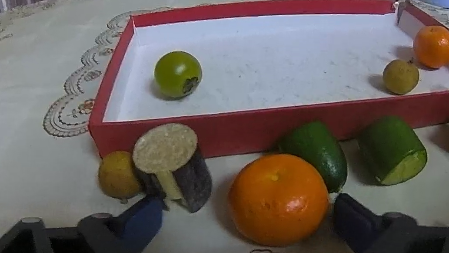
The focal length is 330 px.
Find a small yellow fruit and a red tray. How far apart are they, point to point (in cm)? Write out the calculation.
Small yellow fruit: pixel (118, 173), depth ≈ 16.1 cm
Red tray: pixel (214, 129), depth ≈ 18.1 cm
Offset in the image plane ≈ 5.6 cm
Depth offset = 18.1 - 16.1 = 2.0 cm
Straight-line distance = √(offset in the image plane² + depth offset²) = √(5.6² + 2.0²) = 5.9 cm
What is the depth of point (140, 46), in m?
0.324
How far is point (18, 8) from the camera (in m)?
0.559
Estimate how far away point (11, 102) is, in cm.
25.6
